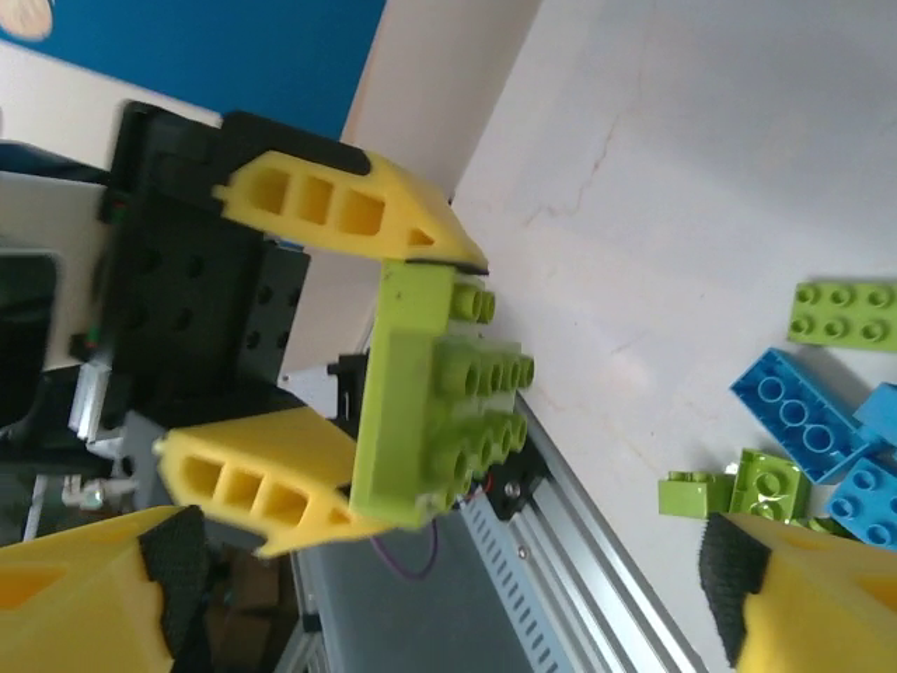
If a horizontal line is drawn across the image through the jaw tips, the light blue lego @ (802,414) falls above it.
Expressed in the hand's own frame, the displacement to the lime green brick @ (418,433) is 0.01 m to the left, 0.01 m up and 0.02 m forward.
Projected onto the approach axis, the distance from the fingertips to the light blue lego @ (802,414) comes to 0.16 m.
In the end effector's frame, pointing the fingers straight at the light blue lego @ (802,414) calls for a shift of 0.17 m to the right and 0.08 m down.
